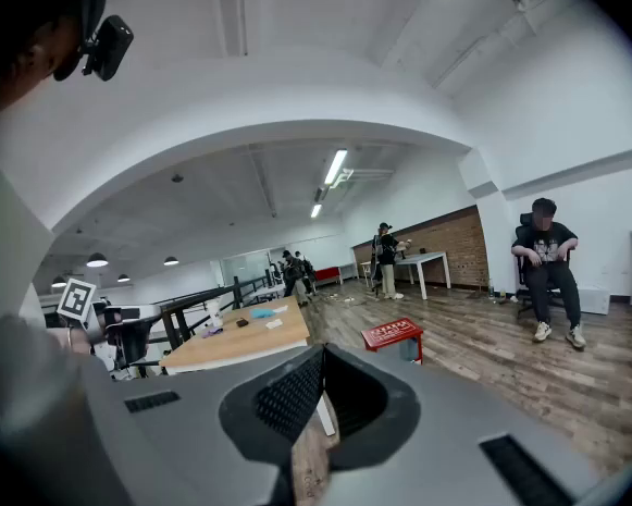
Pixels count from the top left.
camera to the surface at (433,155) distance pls 237.0 centimeters
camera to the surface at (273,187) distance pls 448.4 centimeters
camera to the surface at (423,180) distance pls 275.8 centimeters
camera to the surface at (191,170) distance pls 278.8 centimeters
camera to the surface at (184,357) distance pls 65.4 centimeters
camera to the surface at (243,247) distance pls 572.3 centimeters
